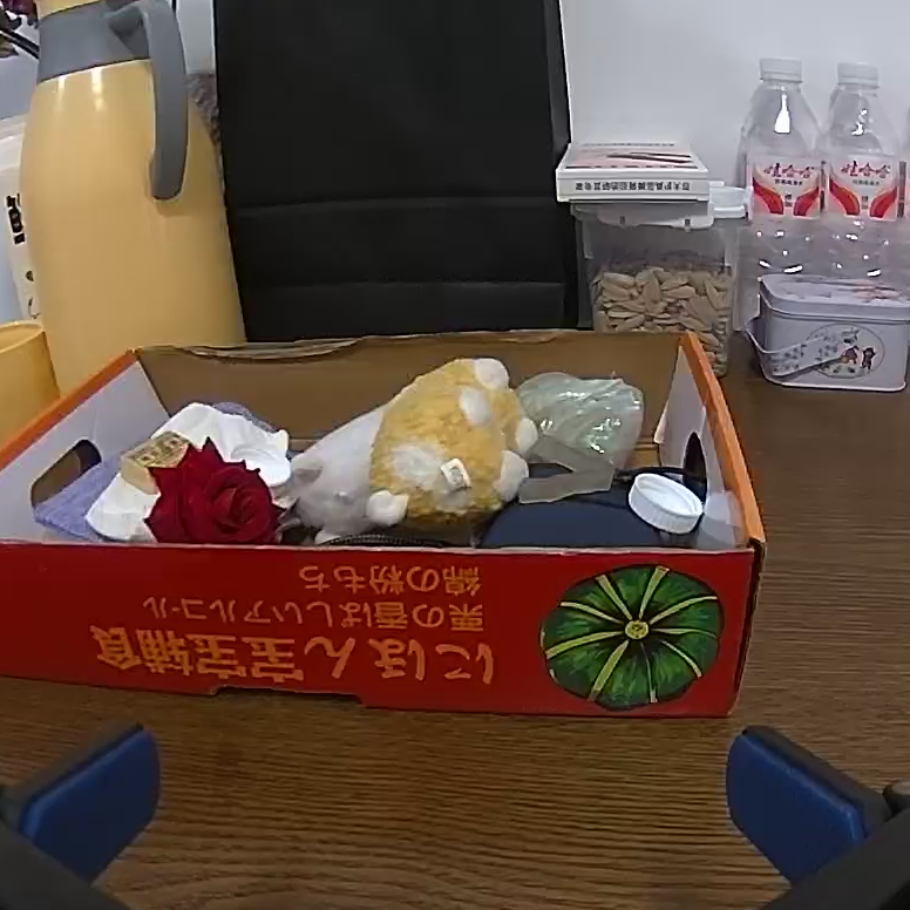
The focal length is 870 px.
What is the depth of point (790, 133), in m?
0.579
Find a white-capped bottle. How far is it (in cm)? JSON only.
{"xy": [857, 164], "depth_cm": 56.1}
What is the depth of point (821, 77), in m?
0.575
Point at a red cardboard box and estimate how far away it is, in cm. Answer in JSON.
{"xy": [454, 630], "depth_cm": 28.8}
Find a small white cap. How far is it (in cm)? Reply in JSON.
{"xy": [663, 502], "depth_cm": 33.6}
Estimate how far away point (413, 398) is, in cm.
36.5
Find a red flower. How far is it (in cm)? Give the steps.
Location: (206, 497)
Endpoints: (159, 492), (269, 493)
Size in pixels = √((269 − 159)² + (493 − 492)²) = 110 px
Actual size ≈ 4.4 cm
Distance = focal length × actual size / size in pixels = 870 × 4.4 / 110 = 34.8 cm
